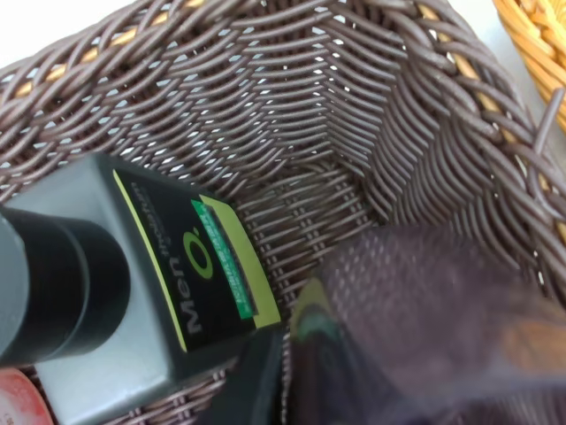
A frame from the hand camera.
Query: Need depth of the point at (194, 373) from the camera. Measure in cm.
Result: 12.8cm.
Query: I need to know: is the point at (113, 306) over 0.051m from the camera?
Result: Yes.
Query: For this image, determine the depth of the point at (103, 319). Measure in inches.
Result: 4.6in.
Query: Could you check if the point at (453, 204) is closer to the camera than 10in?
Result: Yes.
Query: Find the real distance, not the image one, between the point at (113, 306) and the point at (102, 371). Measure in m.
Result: 0.017m.
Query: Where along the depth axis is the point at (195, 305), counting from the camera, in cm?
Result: 14.2cm.
